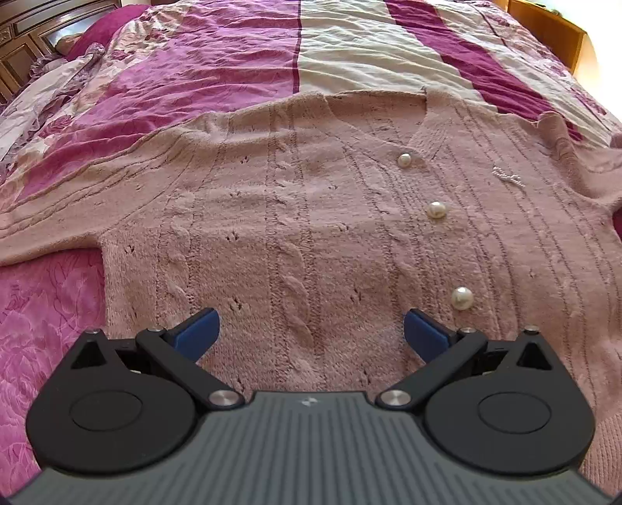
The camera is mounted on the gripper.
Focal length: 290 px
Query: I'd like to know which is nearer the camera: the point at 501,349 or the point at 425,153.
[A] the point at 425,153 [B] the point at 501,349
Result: [B] the point at 501,349
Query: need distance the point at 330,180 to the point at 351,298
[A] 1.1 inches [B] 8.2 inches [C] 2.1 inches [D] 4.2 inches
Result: [D] 4.2 inches
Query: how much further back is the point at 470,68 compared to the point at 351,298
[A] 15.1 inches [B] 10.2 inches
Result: [B] 10.2 inches
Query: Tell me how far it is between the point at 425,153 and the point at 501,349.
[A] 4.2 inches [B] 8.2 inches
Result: [B] 8.2 inches
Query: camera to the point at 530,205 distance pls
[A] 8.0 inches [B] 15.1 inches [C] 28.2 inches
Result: [A] 8.0 inches
